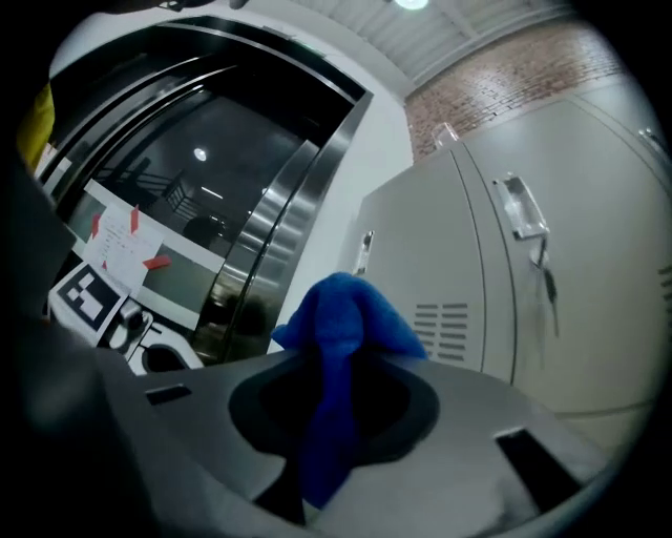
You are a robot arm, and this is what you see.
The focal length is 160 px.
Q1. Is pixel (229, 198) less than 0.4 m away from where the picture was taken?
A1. no

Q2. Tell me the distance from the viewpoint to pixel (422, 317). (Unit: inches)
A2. ~7.2 in

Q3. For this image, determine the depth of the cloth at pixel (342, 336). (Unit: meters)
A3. ~0.089 m

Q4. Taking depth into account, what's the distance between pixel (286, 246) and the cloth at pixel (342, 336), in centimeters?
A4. ~29.4 cm

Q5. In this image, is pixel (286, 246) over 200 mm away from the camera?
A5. yes

